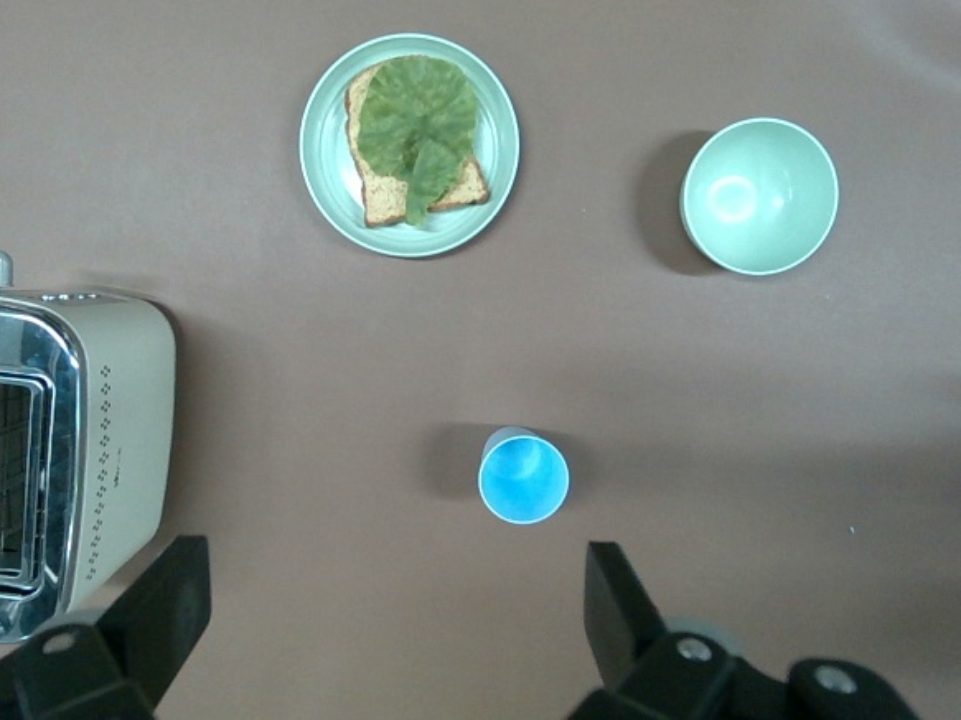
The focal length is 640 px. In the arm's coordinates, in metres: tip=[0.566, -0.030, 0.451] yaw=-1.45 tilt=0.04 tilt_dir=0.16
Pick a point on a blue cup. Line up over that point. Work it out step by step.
Blue cup: pixel (523, 475)
Going straight down, the gripper lands at: (430, 377)
Gap right in the image ≈ 0.087 m
Gap up in the image ≈ -0.091 m
Image right, in the arm's axes = (cos(yaw), sin(yaw)) = (cos(-1.45), sin(-1.45)) = (0.121, -0.993)
Image up, in the arm's axes = (-sin(yaw), cos(yaw)) = (0.993, 0.121)
Move = gap right × image right + gap up × image up = 0.087 × (0.121, -0.993) + (-0.091) × (0.993, 0.121) = (-0.080, -0.097) m
Goal = tip + move = (0.566, -0.030) + (-0.080, -0.097) = (0.486, -0.127) m
Length of the move = √((-0.080)² + (-0.097)²) = 0.126 m
Already lined up (within 0.02 m)? 0.126 ≥ 0.02, so no
